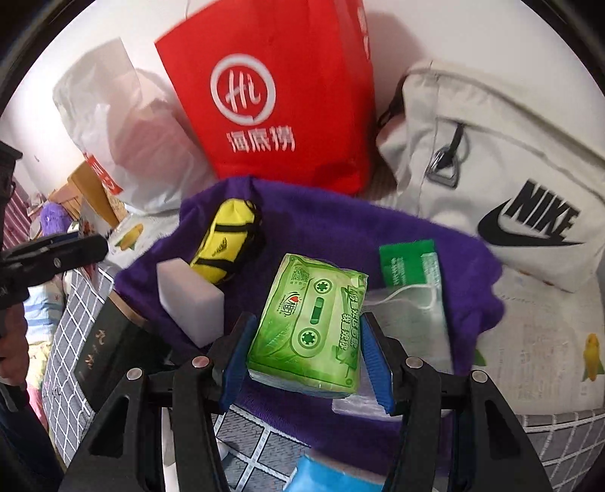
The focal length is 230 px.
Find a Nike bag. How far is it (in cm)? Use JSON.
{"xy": [482, 159], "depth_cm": 14.7}
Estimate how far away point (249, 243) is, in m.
0.230
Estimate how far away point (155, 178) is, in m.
0.285
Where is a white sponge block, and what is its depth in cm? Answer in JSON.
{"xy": [192, 301], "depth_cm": 16.7}
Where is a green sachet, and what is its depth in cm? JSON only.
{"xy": [305, 346], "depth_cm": 10.0}
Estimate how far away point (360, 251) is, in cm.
22.8
